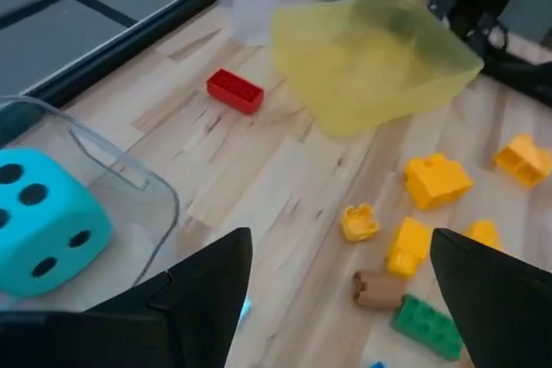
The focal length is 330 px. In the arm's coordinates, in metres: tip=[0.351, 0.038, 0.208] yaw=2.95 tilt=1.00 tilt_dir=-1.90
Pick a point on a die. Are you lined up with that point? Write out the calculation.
Die: at (49, 225)
Where the gripper would land if lowered straight down: (277, 357)
Gap right in the image ≈ -0.168 m
Gap up in the image ≈ 0.061 m
Image right, in the arm's axes = (cos(yaw), sin(yaw)) = (cos(2.95), sin(2.95)) = (-0.982, 0.190)
Image up, in the arm's axes = (-sin(yaw), cos(yaw)) = (-0.190, -0.982)
Move = gap right × image right + gap up × image up = -0.168 × (-0.982, 0.190) + 0.061 × (-0.190, -0.982) = (0.153, -0.092) m
Goal = tip + move = (0.351, 0.038) + (0.153, -0.092) = (0.504, -0.054) m
Distance to move = √(0.153² + (-0.092)²) = 0.179 m
Lined up (within 0.02 m)? 0.179 ≥ 0.02, so no
